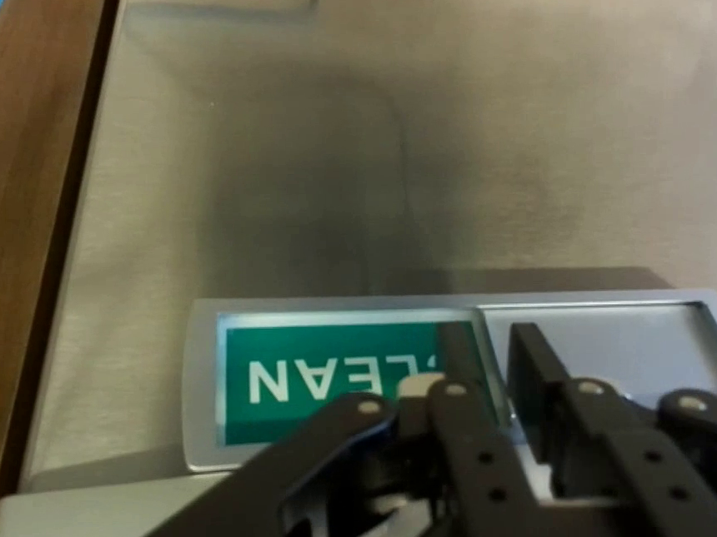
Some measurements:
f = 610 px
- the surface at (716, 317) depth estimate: 20.1 centimetres
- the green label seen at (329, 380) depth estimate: 16.9 centimetres
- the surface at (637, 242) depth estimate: 23.1 centimetres
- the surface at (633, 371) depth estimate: 18.5 centimetres
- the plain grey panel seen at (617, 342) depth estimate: 19.2 centimetres
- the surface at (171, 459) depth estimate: 15.5 centimetres
